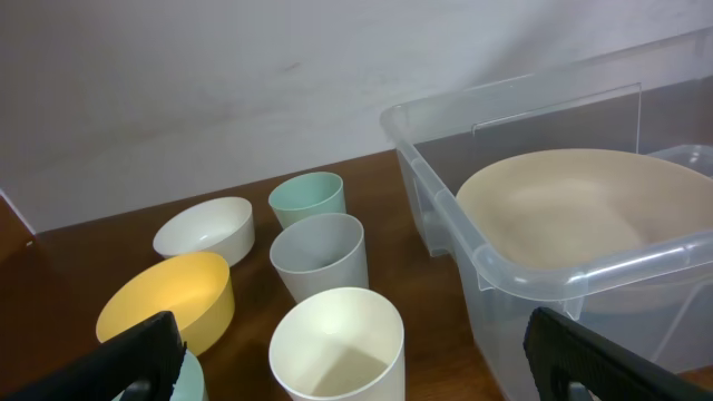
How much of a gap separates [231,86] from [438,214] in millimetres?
462

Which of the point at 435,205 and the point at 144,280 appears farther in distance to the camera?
the point at 144,280

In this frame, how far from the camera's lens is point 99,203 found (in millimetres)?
625

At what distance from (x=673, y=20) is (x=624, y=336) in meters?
0.647

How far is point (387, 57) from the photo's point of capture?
559 millimetres

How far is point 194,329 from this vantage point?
0.298 meters

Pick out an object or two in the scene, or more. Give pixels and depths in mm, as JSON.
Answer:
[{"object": "container", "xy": [490, 262], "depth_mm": 150}, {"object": "cream cup", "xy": [338, 345], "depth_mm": 248}]

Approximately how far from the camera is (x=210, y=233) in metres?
0.479

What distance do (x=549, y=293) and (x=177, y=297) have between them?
36.9 centimetres

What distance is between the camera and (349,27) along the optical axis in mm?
533

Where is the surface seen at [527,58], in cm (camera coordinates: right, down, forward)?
(27.4, -23.1, 58.0)

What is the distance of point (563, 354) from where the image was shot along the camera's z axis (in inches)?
3.13

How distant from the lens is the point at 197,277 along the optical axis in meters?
0.386

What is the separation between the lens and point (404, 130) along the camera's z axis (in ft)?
1.222

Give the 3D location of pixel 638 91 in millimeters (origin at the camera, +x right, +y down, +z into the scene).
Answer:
(306, -119, 390)

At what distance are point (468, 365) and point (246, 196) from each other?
438 millimetres

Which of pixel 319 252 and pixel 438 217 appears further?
pixel 319 252

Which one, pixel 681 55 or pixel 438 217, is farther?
pixel 681 55
